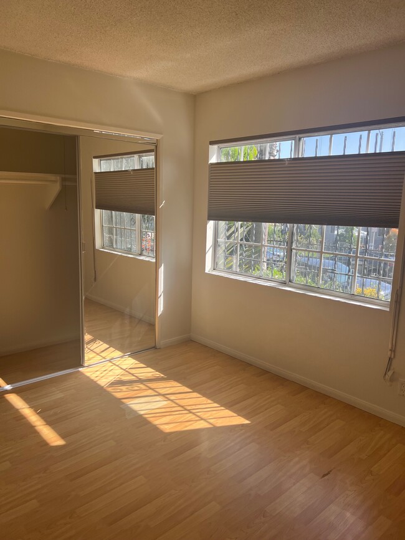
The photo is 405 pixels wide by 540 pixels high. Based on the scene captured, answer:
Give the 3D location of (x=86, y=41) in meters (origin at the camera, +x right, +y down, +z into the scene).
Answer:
(-0.79, -1.55, 2.75)

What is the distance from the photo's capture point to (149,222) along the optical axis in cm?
401

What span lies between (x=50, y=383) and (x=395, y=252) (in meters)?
2.95

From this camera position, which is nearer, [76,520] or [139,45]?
[76,520]

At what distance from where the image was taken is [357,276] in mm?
3186

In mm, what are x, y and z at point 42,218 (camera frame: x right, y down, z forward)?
(-1462, -467, 3717)

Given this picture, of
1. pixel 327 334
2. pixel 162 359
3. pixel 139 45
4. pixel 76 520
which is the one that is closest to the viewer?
pixel 76 520

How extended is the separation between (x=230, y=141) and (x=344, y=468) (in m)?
2.91

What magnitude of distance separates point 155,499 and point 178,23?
8.91 feet

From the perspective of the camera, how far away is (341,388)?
329 centimetres

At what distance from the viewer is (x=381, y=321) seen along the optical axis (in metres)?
2.99

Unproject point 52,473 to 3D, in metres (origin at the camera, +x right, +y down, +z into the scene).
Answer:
(-0.87, 1.18, 2.36)

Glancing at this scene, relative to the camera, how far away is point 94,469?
94.7 inches

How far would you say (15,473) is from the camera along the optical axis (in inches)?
92.7

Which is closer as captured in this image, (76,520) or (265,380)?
(76,520)

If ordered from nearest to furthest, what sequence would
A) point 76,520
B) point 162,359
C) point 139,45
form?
point 76,520 → point 139,45 → point 162,359

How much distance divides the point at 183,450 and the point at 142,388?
3.02 feet

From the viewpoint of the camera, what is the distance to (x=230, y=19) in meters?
2.35

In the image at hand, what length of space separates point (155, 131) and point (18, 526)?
3272 millimetres

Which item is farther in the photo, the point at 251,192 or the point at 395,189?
the point at 251,192

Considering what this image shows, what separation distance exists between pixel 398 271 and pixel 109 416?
232 centimetres

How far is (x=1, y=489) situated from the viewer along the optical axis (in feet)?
7.30

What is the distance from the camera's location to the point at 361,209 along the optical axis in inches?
118
